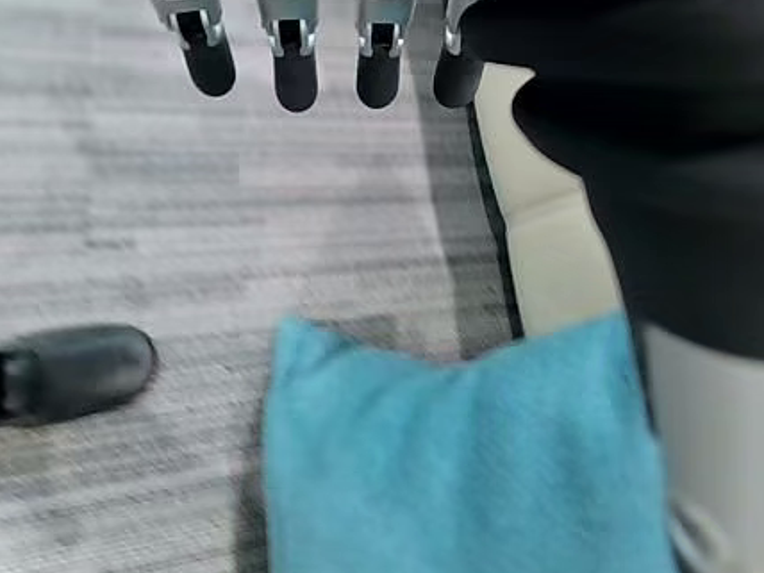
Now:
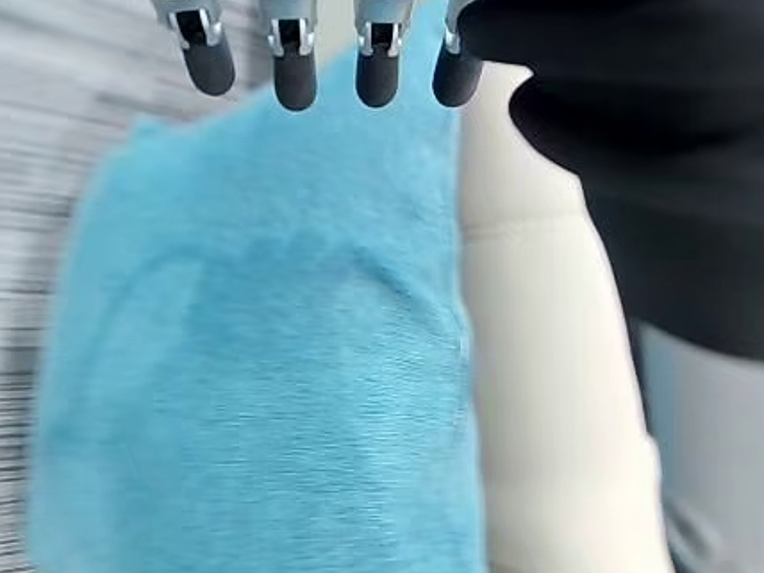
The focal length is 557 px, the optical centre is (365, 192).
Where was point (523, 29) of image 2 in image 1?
on the gripper
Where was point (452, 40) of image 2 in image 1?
on the gripper
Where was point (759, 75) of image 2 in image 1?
on the gripper
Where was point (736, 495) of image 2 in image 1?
on the gripper
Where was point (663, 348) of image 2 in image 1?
on the gripper
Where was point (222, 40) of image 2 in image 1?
on the gripper
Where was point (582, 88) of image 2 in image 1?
on the gripper
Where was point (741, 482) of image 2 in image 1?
on the gripper
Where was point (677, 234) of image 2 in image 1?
on the gripper
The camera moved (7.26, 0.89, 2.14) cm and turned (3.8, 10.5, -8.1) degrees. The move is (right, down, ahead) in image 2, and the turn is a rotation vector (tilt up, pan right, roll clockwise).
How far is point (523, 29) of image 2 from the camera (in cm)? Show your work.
Same point in image 1: it moves with the camera, so can't triangulate
Depth by eye ≈ 6.5 cm
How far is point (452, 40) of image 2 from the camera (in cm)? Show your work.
Same point in image 1: it moves with the camera, so can't triangulate
Depth by eye ≈ 16.1 cm
